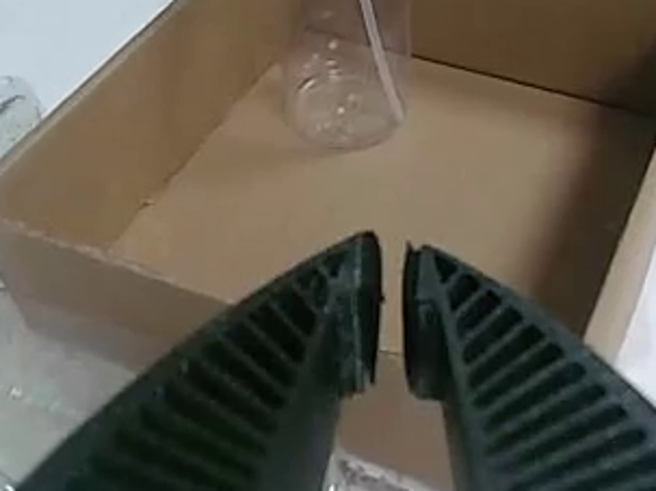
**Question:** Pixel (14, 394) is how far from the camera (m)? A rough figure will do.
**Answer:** 0.26 m.

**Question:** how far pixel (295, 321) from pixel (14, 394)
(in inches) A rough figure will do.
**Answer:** 6 in.

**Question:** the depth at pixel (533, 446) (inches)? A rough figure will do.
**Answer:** 4 in.

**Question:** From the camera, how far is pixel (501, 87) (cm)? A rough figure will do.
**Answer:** 32 cm.

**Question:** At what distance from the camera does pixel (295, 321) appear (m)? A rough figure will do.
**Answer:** 0.13 m.

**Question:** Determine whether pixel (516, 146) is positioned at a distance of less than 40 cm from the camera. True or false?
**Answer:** True.

